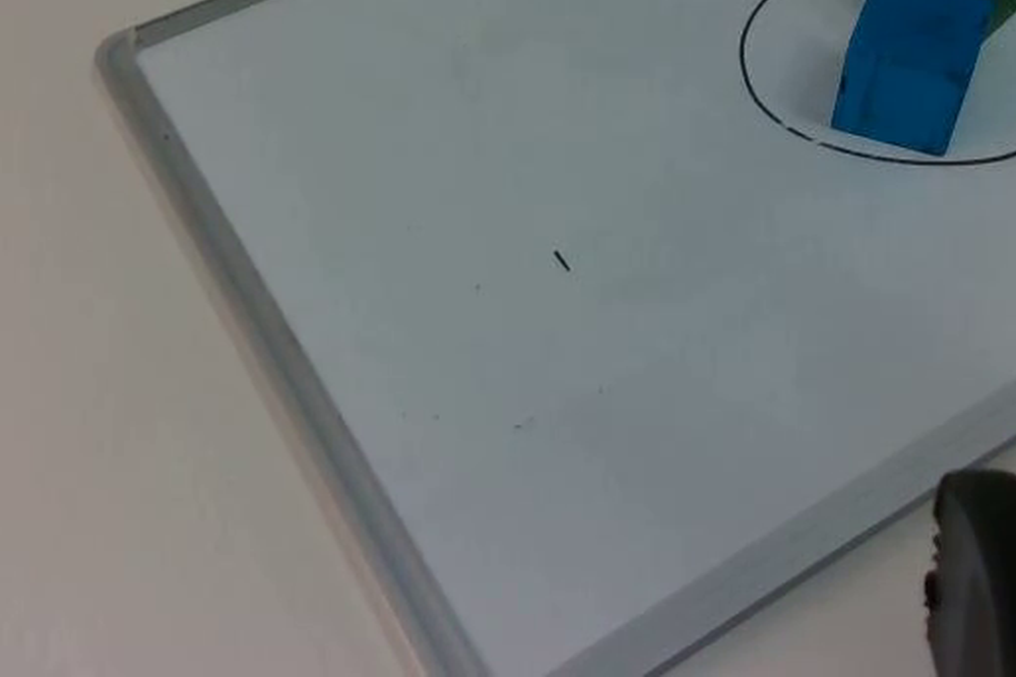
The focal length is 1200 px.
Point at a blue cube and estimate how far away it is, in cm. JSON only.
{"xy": [920, 32], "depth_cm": 48.6}
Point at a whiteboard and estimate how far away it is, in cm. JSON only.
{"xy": [623, 347], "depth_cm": 45.6}
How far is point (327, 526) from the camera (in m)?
0.415
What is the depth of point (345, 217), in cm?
50.6
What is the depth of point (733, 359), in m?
0.451
